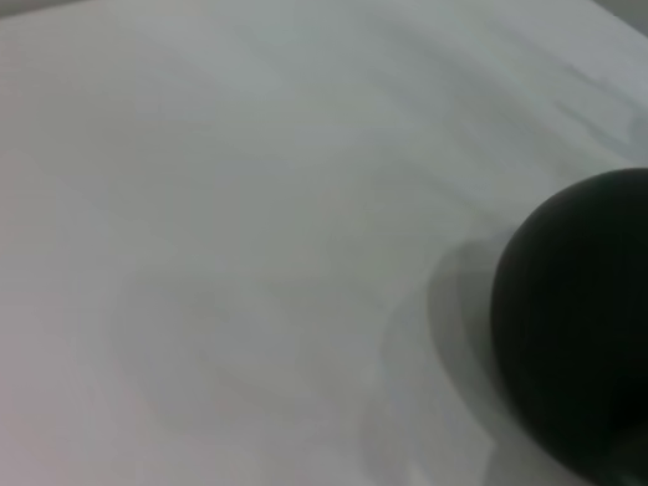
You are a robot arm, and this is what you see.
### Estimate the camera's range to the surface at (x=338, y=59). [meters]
Around 0.417 m

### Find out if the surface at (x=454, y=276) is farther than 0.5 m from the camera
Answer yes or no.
No

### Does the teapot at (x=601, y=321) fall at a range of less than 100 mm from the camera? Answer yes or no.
No

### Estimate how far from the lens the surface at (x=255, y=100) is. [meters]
Around 0.369 m

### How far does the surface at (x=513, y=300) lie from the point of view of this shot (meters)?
Around 0.281 m

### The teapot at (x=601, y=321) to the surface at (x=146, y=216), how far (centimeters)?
Around 17.0 cm

